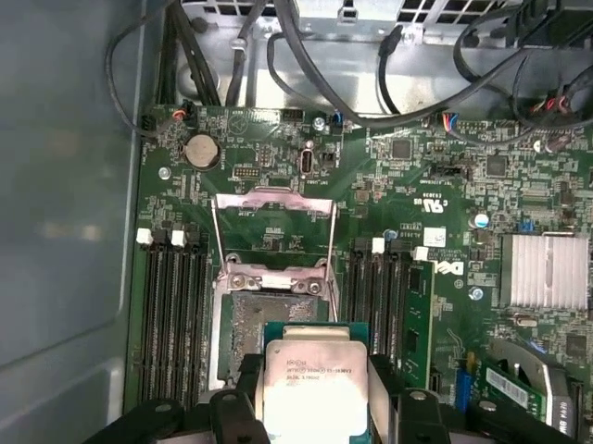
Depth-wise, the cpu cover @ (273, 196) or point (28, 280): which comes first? Point (28, 280).
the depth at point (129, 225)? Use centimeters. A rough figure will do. 22 cm.
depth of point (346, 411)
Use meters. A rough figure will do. 0.15 m.
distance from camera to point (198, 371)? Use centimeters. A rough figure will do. 22 cm.
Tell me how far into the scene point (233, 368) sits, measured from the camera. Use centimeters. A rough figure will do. 22 cm.
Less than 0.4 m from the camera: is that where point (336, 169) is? Yes.
